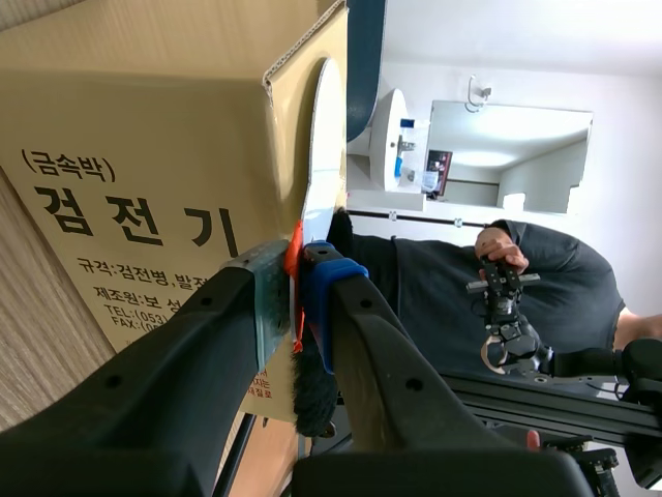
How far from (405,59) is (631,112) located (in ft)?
4.132

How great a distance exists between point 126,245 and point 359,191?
2.177 m

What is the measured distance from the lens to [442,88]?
7.749 feet

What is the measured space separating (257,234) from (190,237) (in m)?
0.025

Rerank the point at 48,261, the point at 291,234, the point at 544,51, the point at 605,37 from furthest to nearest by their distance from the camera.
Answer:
the point at 544,51, the point at 605,37, the point at 48,261, the point at 291,234

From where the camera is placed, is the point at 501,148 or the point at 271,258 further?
the point at 501,148

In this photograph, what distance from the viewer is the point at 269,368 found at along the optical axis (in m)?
0.172

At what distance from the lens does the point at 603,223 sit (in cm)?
221.5

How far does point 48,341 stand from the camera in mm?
165

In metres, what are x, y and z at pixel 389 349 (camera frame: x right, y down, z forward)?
(0.009, 0.019, 0.073)

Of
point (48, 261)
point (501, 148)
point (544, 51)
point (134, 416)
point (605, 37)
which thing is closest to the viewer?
point (134, 416)

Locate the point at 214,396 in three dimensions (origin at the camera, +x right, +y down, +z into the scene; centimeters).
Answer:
(-2.5, 3.0, 8.1)

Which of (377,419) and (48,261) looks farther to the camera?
(48,261)

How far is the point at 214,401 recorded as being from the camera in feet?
0.265

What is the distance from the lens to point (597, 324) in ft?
2.989

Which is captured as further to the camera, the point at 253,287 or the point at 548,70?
the point at 548,70

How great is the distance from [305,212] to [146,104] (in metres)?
0.053

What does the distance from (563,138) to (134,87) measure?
8.991 ft

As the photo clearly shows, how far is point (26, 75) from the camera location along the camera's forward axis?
0.351 feet

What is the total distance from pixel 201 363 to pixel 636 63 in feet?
8.728

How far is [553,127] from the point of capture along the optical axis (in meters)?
2.336

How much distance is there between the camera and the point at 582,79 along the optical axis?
2.191m

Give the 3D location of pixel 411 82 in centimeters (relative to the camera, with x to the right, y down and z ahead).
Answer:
(43.9, -97.4, 239.7)
